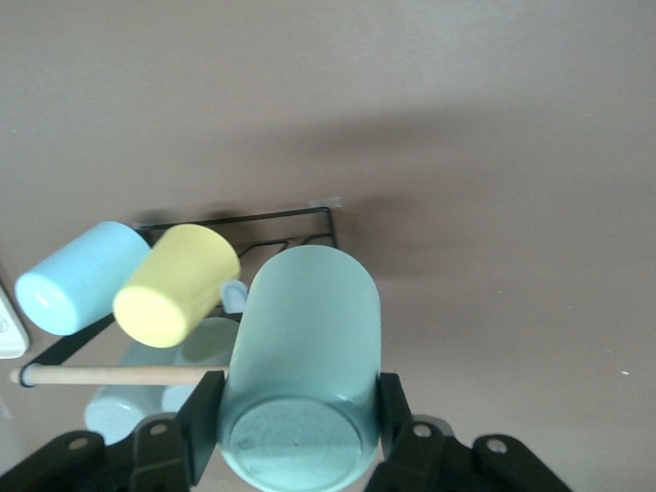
<question>To give the yellow cup at (171, 292) more sideways clearance from the light blue cup at (299, 424), which way should the yellow cup at (171, 292) be slid in the image, left or right?</question>
<answer>Left.</answer>
<question>Which side of the yellow cup at (171, 292) would I tap, left or right as seen in the image, to move it farther from the light blue cup at (299, 424)?</question>
<answer>Right.</answer>
